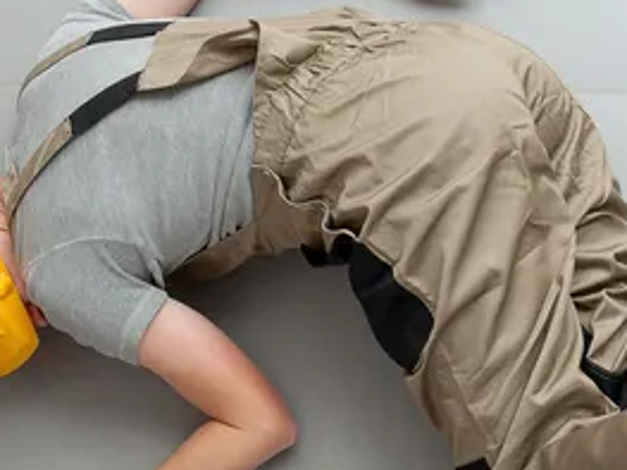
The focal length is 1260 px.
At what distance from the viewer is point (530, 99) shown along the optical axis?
1243mm

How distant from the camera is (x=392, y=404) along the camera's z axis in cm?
138

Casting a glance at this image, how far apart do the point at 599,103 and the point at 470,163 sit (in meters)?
0.29

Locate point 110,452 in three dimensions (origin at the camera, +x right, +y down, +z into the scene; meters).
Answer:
(-0.23, 0.25, 1.45)

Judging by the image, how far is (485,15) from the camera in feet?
4.71

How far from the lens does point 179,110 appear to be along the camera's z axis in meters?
1.25

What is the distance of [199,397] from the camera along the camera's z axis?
132 cm

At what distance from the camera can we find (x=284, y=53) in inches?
48.6

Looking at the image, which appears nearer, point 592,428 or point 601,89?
point 592,428

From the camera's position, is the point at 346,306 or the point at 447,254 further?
the point at 346,306

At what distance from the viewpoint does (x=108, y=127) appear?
124 centimetres

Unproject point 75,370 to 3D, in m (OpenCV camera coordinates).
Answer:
(-0.28, 0.16, 1.48)

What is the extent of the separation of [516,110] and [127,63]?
38cm

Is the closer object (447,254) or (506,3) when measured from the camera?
(447,254)

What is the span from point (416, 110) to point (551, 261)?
0.19m

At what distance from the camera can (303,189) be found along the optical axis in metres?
1.23

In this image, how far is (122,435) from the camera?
145cm

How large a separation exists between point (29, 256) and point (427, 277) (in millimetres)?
392

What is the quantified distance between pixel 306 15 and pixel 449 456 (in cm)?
50

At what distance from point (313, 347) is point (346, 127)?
0.31 meters

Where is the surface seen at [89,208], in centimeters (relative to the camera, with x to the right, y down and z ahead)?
(-21, -2, 123)
